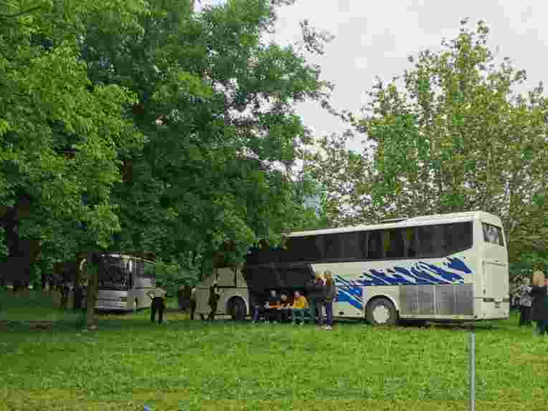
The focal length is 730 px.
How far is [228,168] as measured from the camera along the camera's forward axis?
72.1ft

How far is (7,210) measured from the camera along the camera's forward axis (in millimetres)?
19697

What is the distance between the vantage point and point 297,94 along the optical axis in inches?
903

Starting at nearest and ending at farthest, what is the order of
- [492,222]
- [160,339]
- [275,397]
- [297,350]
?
[275,397] < [297,350] < [160,339] < [492,222]

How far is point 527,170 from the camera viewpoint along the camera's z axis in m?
30.2

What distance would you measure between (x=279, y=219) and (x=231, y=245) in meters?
2.01

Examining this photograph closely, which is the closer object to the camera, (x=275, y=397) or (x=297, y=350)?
(x=275, y=397)

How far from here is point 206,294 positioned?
31702 mm

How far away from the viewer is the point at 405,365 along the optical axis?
42.0 feet

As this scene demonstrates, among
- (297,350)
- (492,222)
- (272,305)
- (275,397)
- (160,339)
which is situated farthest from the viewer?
(272,305)

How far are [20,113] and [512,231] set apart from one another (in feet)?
78.3

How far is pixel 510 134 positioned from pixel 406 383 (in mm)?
21211

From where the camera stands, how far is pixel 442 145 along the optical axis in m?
29.4

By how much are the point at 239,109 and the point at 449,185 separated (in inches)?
454

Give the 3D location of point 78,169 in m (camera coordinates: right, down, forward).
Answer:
(-4.44, -0.82, 16.53)

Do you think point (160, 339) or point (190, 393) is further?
point (160, 339)

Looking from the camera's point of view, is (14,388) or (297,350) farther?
(297,350)

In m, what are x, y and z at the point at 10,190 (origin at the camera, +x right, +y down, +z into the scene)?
(-5.92, -0.34, 16.39)

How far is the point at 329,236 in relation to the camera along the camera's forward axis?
27106 millimetres

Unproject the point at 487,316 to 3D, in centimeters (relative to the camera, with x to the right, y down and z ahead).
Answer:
(660, 343, 2239)

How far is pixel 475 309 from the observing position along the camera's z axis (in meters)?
22.1

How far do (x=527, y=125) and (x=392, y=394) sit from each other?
22.3 m

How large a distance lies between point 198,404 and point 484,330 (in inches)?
618
